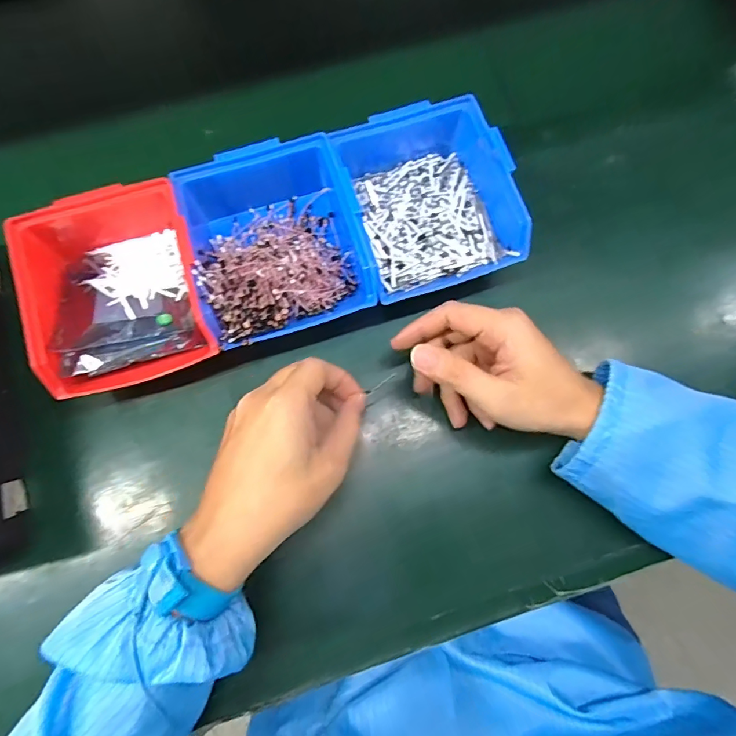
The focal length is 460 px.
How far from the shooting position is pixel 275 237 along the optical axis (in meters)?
0.373

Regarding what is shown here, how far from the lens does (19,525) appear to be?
0.330m

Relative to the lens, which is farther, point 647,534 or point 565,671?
point 565,671

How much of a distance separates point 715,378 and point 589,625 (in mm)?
480

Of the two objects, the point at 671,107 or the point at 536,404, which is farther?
the point at 671,107

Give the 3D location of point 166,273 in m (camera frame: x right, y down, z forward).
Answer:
(-0.158, -0.073, 0.360)

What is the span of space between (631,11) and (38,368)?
2.542 ft

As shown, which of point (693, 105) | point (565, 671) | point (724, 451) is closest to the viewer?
point (724, 451)

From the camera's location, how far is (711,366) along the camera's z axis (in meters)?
0.700

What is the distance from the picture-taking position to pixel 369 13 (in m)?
0.939

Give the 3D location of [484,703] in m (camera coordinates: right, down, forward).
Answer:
(0.091, 0.262, 0.360)

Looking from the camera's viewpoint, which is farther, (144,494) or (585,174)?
(585,174)

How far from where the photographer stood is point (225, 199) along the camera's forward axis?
388 mm

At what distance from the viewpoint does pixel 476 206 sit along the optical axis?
38.1cm

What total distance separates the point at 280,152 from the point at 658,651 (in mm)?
807

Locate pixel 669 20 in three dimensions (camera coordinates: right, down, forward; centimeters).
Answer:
(36.0, -41.6, 55.2)

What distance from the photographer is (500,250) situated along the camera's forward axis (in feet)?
1.214

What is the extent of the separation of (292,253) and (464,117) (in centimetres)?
17.6

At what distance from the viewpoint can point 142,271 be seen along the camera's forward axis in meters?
0.360

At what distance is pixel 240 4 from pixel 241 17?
0.023 meters

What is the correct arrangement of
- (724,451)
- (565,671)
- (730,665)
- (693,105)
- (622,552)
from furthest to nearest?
(730,665) → (693,105) → (565,671) → (622,552) → (724,451)

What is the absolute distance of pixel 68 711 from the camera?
243mm

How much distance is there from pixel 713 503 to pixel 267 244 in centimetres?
35.3
